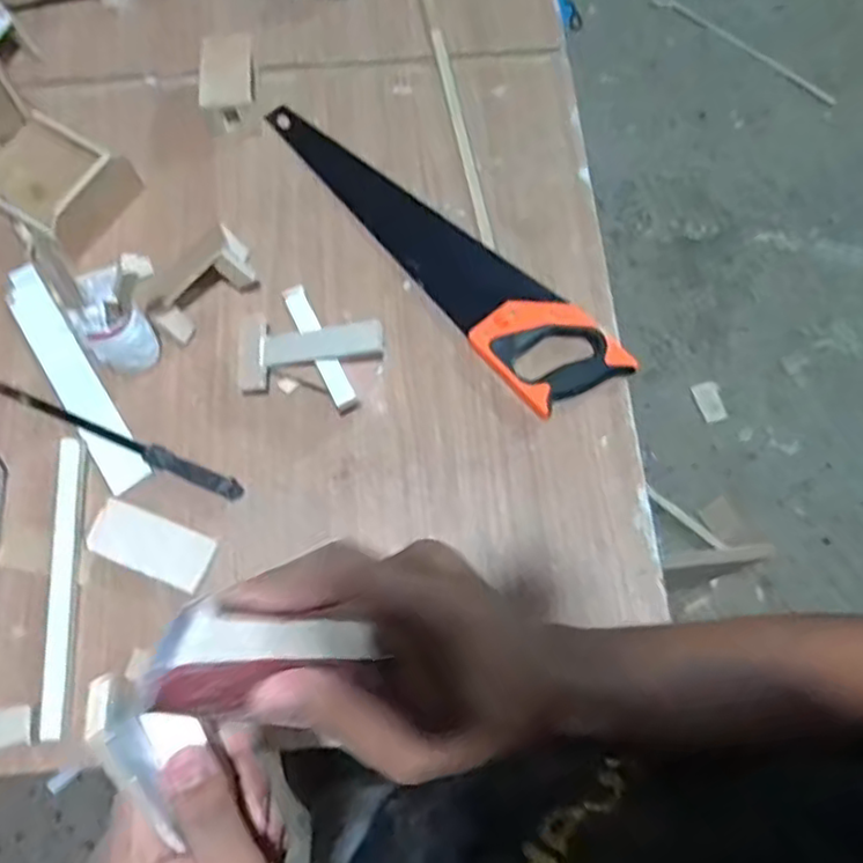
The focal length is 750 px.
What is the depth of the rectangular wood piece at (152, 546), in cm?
74.0
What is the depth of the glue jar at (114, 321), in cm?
76.6
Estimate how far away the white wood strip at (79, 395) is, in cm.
80.6
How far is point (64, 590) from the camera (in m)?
0.725
